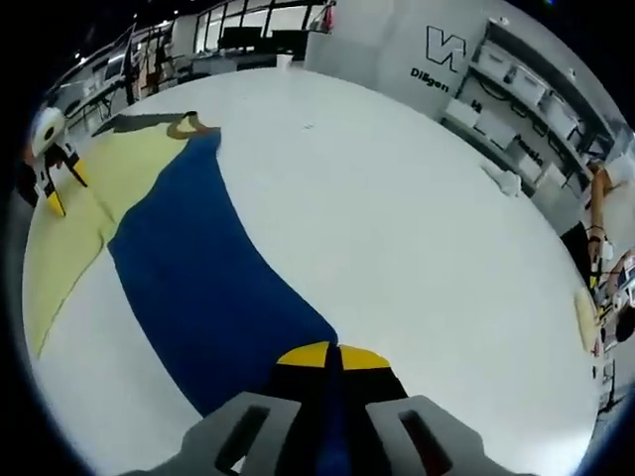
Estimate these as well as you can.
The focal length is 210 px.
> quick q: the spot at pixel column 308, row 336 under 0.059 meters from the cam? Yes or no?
no
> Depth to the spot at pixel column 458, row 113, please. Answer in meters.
1.214 meters
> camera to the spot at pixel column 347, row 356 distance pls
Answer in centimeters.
9.5 centimeters
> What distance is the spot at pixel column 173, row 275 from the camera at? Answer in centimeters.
12.4 centimeters
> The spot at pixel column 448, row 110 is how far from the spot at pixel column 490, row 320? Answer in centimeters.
181.1 centimeters
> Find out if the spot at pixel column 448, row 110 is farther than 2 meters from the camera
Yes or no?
no
